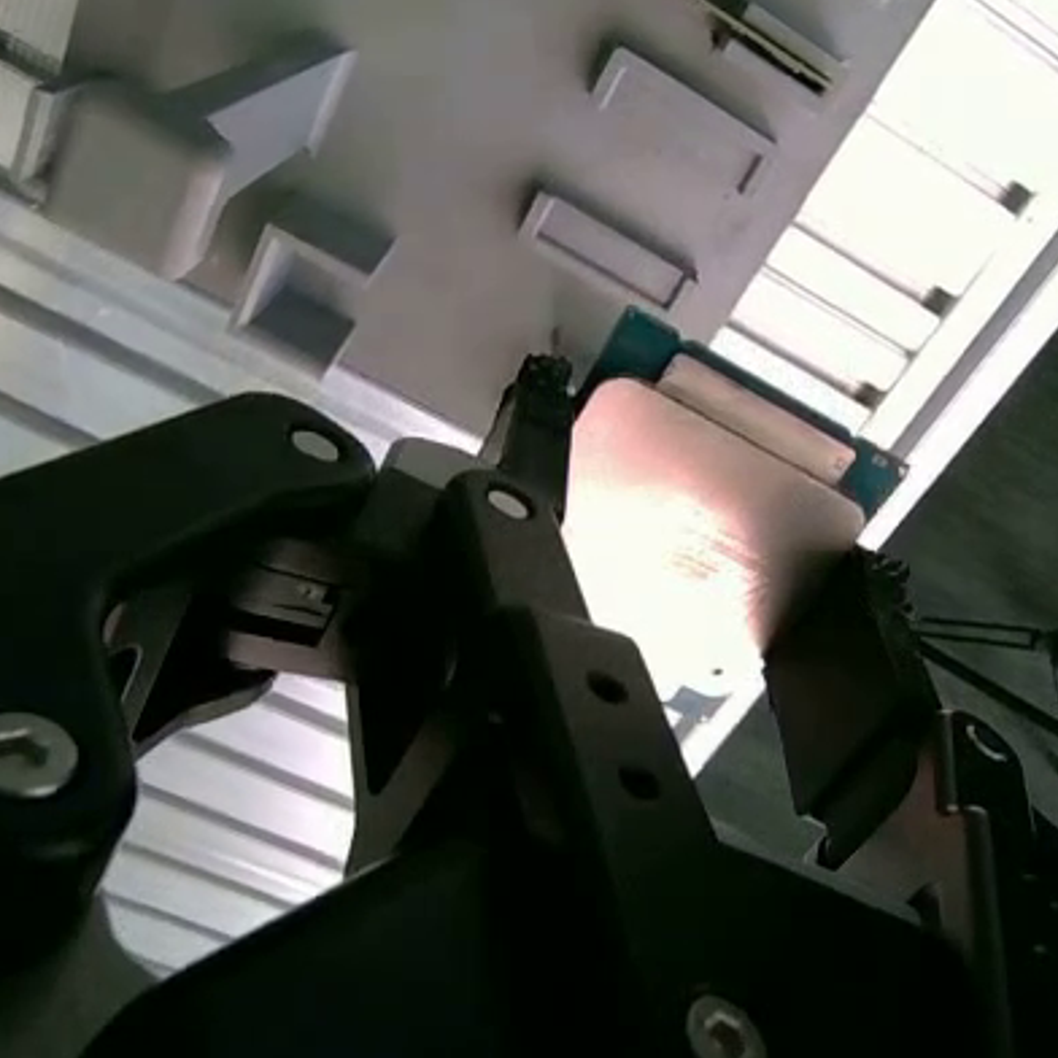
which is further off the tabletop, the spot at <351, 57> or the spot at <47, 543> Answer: spot at <47, 543>
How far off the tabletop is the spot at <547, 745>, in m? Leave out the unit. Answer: 0.299
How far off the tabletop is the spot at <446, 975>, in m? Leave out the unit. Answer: 0.316
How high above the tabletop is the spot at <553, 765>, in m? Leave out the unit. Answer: 0.301
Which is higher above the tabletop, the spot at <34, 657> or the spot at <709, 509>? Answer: spot at <34, 657>
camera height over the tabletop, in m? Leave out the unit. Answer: 0.358
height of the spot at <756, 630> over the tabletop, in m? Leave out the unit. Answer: 0.232
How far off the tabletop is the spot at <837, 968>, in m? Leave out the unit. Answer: 0.308
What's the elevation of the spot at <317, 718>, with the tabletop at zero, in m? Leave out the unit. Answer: 0.000
